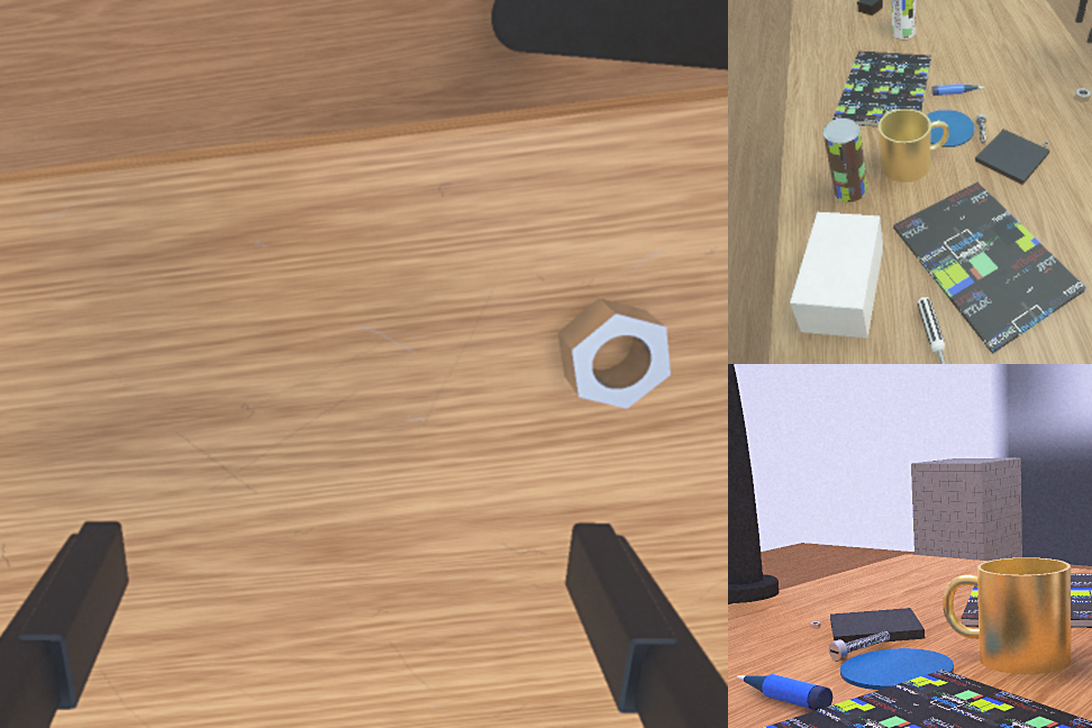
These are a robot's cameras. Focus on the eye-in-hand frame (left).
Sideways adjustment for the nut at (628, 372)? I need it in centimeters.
Right by 8.1 cm
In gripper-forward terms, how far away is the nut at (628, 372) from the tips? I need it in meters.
0.094 m
